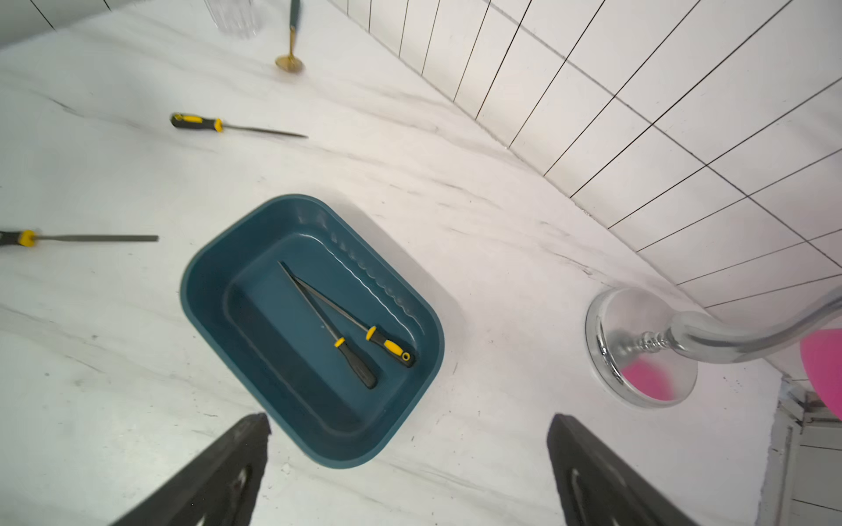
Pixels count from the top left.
Prompt: Am I, at my fingertips, closer than 60 cm to the dark teal storage box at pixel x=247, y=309? Write 1 for yes and 0 for no.
Response: 1

